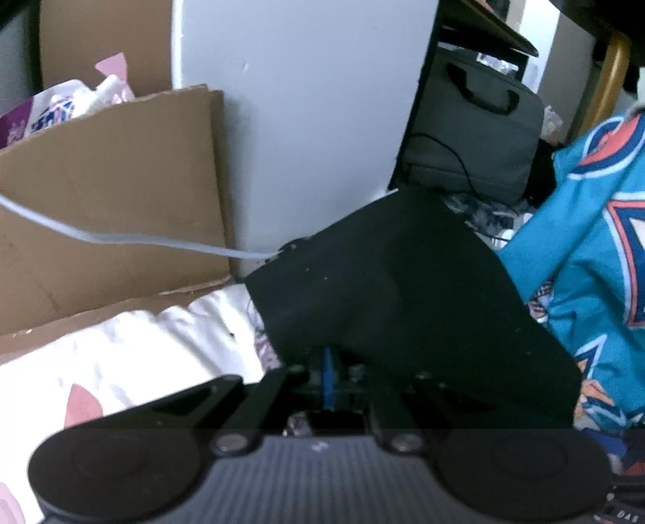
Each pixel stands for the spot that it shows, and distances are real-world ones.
- Tell me the distance between the spot at pixel (x=189, y=63) and the spot at pixel (x=317, y=394).
- 22.0 centimeters.
- Tell me the distance between the spot at pixel (x=87, y=359) and the spot at pixel (x=129, y=63).
- 41.7 centimeters.
- Tell me the distance between the spot at pixel (x=181, y=179) and the spot at pixel (x=461, y=399).
- 21.1 centimeters.
- Is the spot at pixel (x=461, y=399) nearer the camera than the spot at pixel (x=189, y=63), or is it the reverse?
- The spot at pixel (x=461, y=399).
- Which one is closer to the lens, the spot at pixel (x=317, y=394) or the spot at pixel (x=87, y=359), in this image?
- The spot at pixel (x=317, y=394).
